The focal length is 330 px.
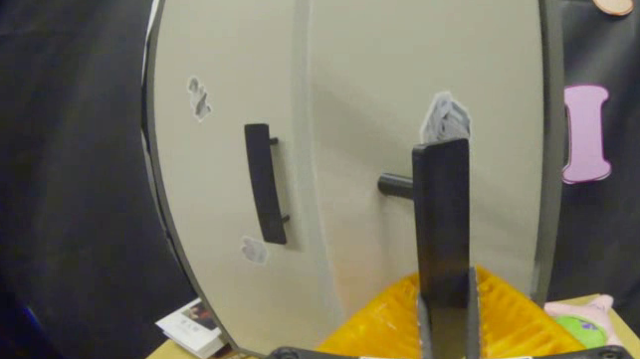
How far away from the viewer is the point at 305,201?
15.2 cm

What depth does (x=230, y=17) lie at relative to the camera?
14.1 centimetres

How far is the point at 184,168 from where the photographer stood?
0.567 feet

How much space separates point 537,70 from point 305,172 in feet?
0.37

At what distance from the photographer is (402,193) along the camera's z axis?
0.13 meters

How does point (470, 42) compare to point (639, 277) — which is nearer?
point (470, 42)

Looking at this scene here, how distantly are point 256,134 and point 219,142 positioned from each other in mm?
33

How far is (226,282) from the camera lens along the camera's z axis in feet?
0.63

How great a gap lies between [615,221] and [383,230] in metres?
0.35

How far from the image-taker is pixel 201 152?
0.17 m

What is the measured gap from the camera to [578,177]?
27.3 centimetres

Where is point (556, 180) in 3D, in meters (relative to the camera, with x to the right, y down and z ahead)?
(0.097, 0.003, 0.106)

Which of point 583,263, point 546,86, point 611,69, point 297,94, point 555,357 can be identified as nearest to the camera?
point 555,357

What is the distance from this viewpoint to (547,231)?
11.3 cm

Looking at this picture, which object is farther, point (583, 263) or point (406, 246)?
point (583, 263)

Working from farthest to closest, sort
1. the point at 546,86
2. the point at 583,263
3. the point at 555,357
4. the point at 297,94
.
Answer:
the point at 583,263 > the point at 297,94 > the point at 546,86 > the point at 555,357

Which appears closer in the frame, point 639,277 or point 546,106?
point 546,106

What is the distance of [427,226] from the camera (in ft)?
0.34

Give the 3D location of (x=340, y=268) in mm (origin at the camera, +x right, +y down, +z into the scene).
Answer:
(8, 51, 158)

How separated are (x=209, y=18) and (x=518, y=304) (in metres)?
0.21

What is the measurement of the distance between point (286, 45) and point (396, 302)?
5.19 inches

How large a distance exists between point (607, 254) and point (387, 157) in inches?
15.31

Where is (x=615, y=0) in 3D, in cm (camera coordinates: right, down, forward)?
(33.1, -25.2, 19.7)
